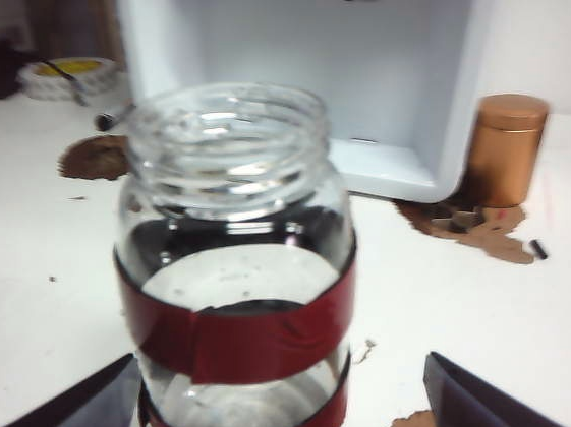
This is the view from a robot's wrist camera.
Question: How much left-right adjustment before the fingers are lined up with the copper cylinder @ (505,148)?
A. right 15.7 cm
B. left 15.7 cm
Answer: A. right 15.7 cm

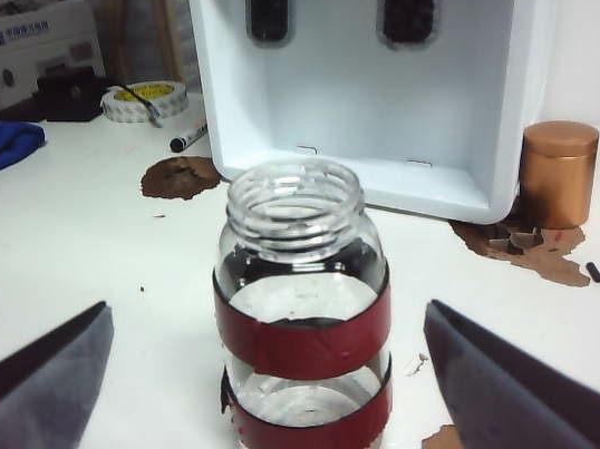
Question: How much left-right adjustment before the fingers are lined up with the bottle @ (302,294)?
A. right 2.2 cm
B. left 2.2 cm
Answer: A. right 2.2 cm

